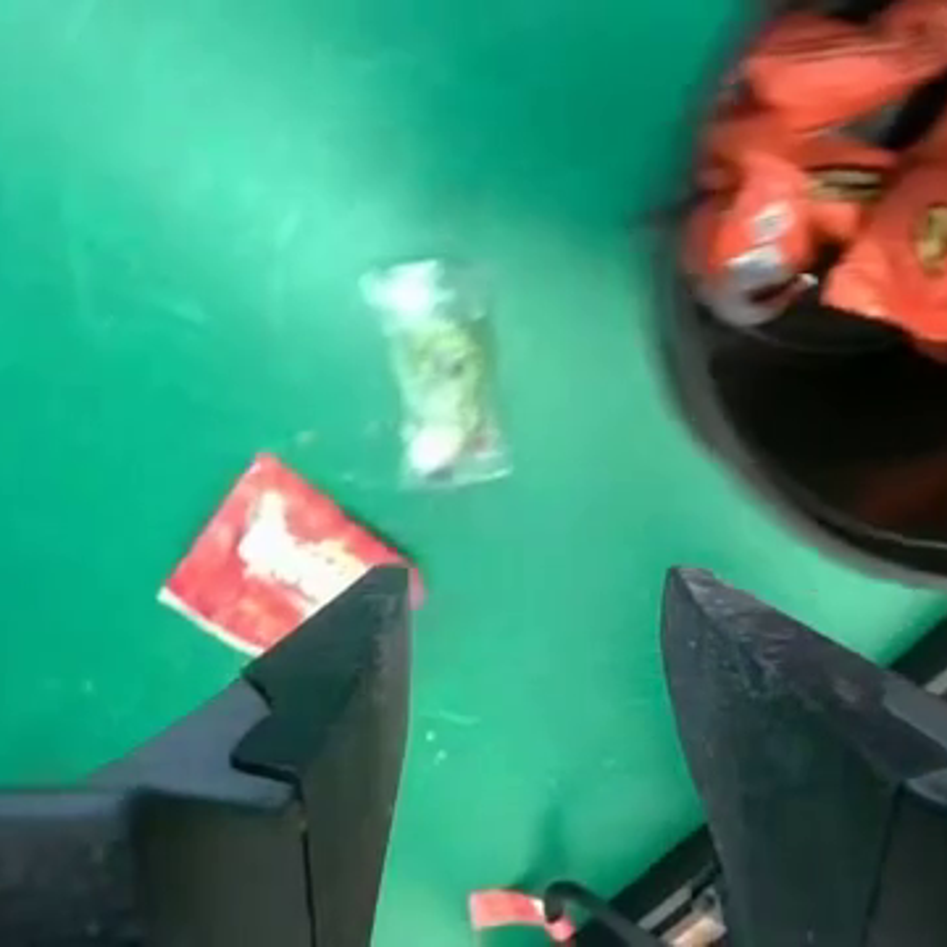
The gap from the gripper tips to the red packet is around 21.3 centimetres.
